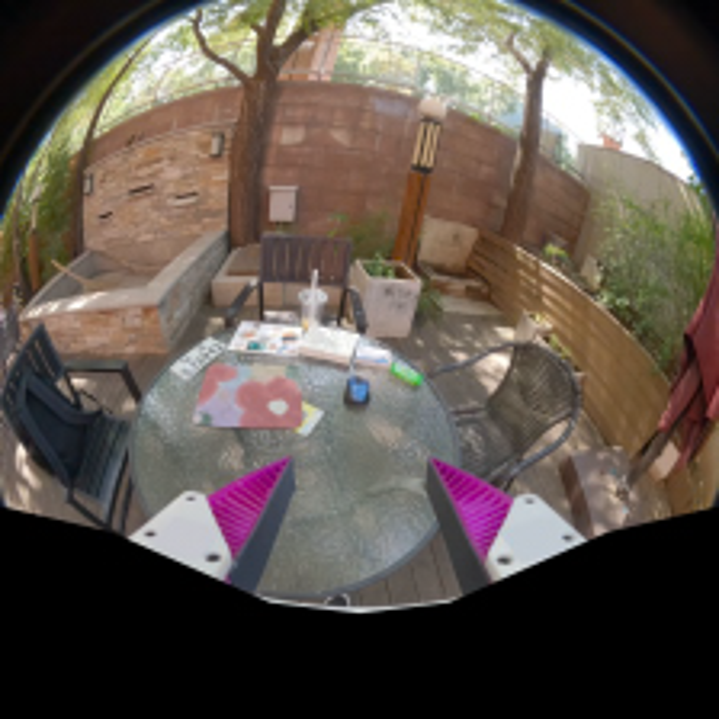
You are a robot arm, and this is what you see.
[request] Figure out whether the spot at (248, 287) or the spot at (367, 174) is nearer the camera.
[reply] spot at (248, 287)
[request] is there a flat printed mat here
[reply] yes
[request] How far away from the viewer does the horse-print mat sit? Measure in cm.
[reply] no horse-print mat visible
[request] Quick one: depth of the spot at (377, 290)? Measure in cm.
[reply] 195
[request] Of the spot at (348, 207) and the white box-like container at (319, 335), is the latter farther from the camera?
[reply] no
